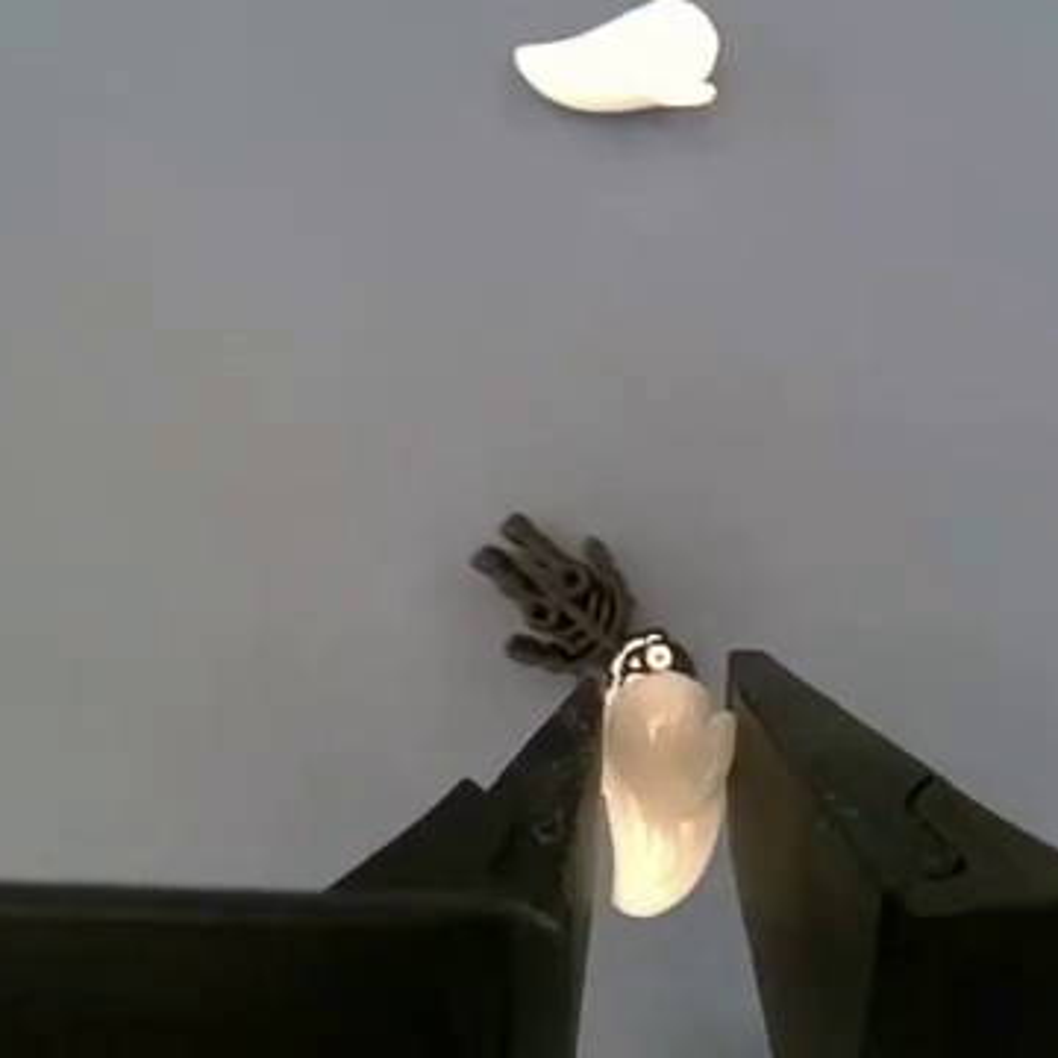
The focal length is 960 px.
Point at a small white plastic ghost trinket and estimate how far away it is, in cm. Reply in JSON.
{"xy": [636, 63], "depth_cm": 14.1}
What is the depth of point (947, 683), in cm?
13.3
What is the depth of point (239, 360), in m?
0.148
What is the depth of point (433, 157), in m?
0.152
